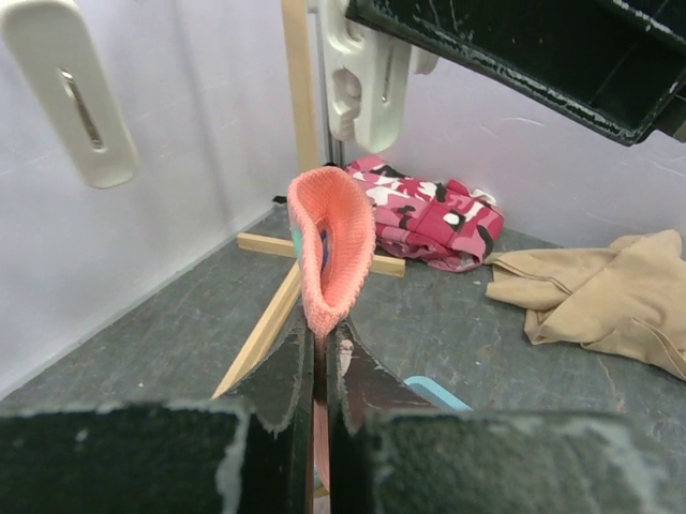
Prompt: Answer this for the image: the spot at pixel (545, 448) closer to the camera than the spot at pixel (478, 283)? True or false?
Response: true

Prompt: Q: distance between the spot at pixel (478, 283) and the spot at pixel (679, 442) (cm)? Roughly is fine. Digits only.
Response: 28

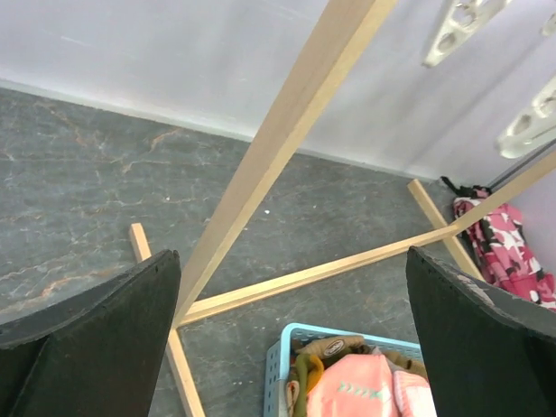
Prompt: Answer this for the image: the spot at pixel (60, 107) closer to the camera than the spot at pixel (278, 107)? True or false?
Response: false

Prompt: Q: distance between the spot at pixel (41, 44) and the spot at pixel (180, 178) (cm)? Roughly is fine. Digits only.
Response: 26

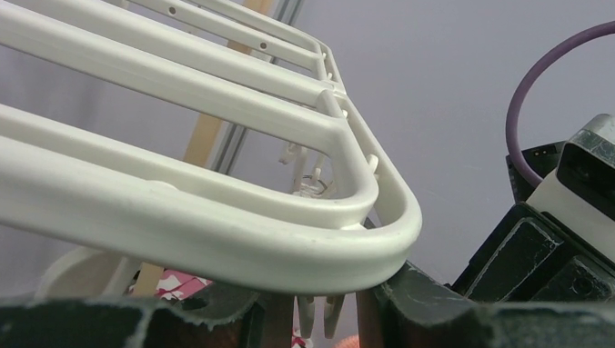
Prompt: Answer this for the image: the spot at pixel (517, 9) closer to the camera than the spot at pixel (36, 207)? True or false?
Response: false

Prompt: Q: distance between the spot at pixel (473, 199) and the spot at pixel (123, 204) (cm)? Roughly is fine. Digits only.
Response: 59

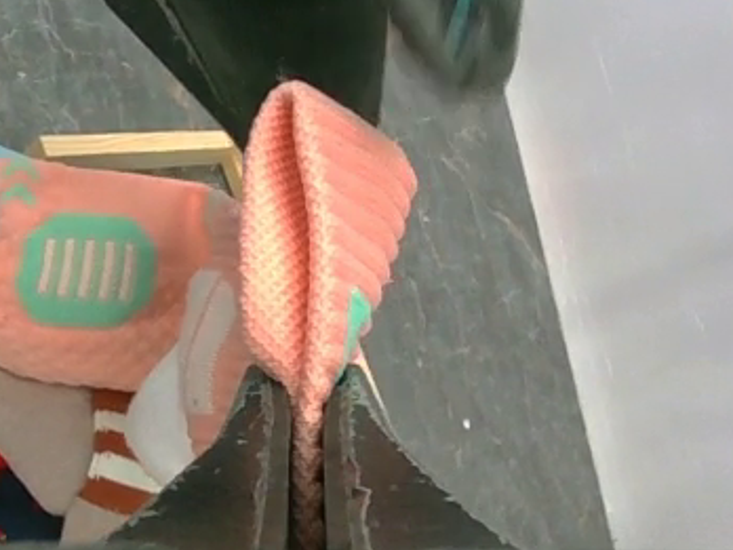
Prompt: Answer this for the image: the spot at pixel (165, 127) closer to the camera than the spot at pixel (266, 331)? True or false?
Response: false

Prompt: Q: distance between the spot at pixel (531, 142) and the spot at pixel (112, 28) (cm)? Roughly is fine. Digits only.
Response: 44

